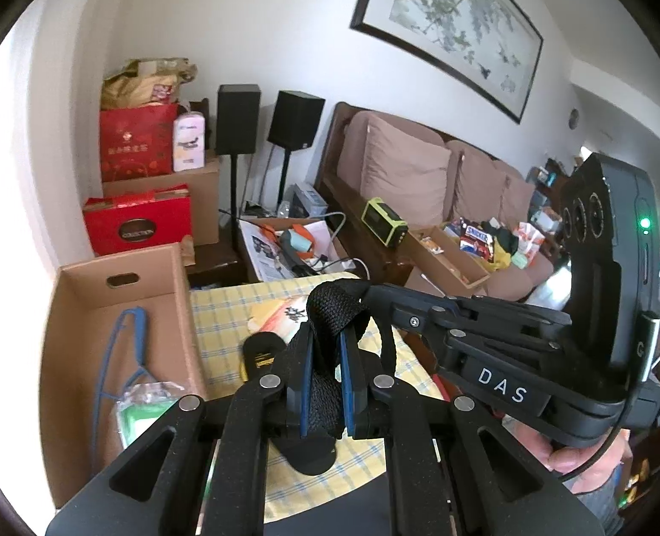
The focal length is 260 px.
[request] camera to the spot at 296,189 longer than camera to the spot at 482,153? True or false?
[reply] False
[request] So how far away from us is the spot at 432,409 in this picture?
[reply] 7 cm
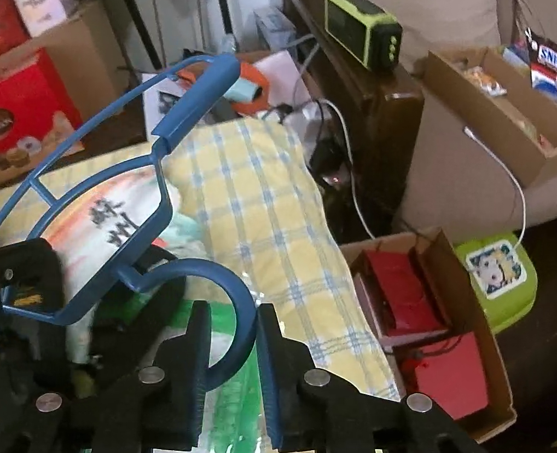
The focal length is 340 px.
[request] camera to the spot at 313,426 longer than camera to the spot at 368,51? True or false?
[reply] False
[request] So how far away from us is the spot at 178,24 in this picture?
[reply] 89 cm
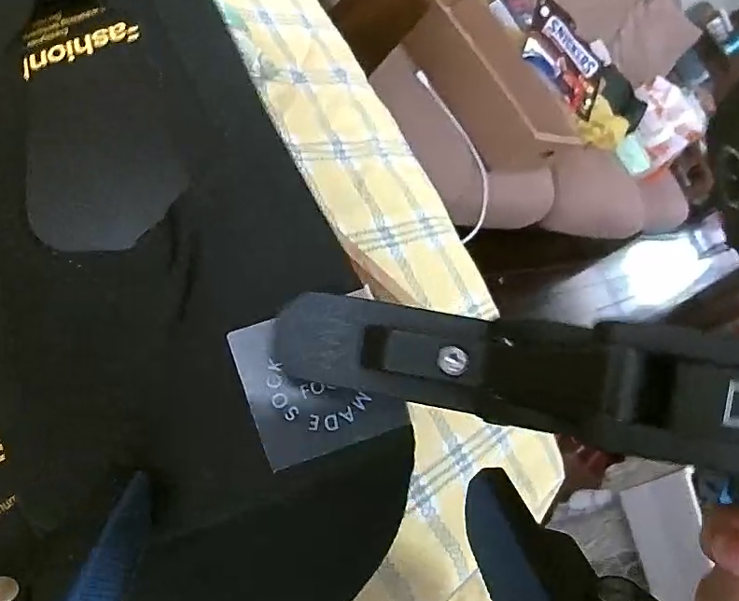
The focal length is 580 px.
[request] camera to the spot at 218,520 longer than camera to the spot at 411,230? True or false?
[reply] False
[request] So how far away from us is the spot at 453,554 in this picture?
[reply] 19 cm
